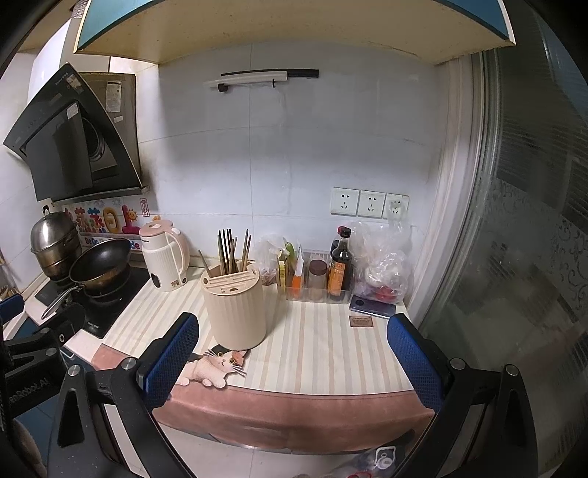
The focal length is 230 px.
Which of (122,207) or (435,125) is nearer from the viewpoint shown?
(435,125)

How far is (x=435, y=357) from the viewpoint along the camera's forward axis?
7.5cm

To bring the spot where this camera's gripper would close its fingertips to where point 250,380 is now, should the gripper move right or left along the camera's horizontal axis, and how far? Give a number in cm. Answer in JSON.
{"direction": "left", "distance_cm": 10.7}

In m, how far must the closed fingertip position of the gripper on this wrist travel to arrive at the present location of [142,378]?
0.090

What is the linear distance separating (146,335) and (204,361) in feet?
0.728

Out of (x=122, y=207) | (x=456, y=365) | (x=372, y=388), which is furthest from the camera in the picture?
(x=122, y=207)

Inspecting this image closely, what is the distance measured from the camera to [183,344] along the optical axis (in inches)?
3.77

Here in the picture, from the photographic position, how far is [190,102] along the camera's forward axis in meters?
0.566

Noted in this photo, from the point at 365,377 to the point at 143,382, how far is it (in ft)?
1.835

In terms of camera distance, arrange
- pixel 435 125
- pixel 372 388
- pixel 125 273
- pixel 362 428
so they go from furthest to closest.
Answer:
1. pixel 125 273
2. pixel 435 125
3. pixel 372 388
4. pixel 362 428

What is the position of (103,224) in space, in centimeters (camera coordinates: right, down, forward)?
(-94.5, -12.8, 82.8)

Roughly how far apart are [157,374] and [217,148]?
716 mm

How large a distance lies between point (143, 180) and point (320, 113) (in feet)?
2.249

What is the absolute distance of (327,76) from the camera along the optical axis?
51.2cm

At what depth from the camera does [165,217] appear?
79.1cm

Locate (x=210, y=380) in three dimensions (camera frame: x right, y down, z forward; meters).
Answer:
(-0.205, 0.320, 0.466)

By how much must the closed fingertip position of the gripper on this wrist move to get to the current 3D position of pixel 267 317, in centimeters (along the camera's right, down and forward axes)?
(-8.1, 16.9, 54.4)

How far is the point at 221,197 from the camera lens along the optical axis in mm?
738

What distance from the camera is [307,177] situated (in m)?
0.685

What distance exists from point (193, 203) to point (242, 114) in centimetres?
35.9

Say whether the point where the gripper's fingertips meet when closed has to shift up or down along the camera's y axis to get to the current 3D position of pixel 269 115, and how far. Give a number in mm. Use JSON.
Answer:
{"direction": "up", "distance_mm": 436}

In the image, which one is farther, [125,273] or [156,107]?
[125,273]

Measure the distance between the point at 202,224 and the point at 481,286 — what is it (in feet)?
3.114

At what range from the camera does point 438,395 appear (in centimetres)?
6.1

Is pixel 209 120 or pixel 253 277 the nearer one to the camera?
pixel 253 277

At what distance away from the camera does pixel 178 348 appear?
90 millimetres

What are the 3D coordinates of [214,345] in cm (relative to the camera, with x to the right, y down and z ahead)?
(-21.8, 26.4, 56.2)
